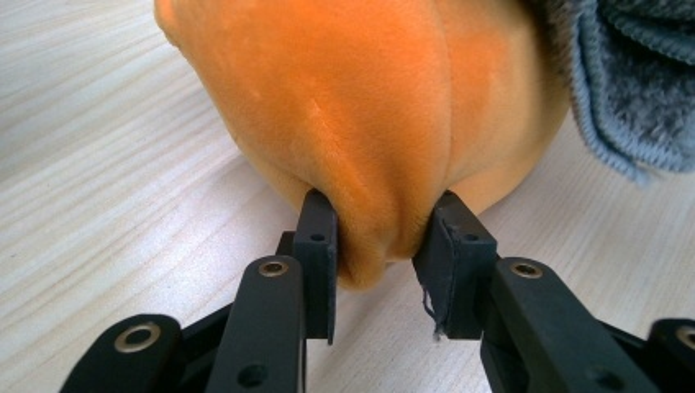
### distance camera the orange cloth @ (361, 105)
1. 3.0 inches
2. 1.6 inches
1. 3.0 inches

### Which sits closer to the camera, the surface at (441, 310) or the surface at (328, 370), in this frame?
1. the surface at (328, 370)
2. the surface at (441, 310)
2. the surface at (441, 310)

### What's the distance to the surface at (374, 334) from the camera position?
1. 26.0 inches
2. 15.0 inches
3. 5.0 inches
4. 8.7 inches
3. 5.0 inches

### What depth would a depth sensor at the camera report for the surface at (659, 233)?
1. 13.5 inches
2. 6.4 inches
2. 6.4 inches

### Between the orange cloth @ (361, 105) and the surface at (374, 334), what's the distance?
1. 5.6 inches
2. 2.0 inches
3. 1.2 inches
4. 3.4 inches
4. 3.4 inches

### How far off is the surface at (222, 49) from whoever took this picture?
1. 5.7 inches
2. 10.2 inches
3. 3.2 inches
3. 3.2 inches

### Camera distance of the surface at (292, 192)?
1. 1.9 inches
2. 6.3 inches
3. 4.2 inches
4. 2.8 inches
3. 4.2 inches

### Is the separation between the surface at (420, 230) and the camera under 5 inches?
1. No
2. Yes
2. Yes

